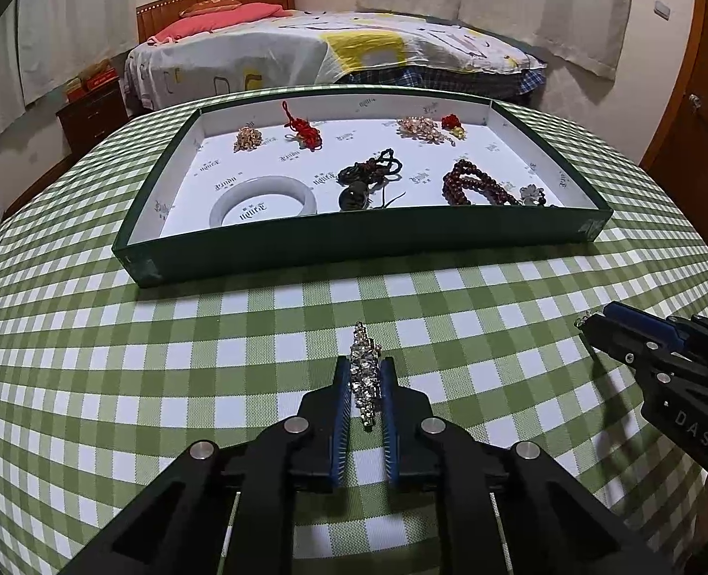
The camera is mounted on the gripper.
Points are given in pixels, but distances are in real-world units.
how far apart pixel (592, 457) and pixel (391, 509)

My estimate is 10.3 centimeters.

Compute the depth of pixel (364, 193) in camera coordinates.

That's 18.8 centimeters.

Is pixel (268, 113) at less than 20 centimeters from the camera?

no

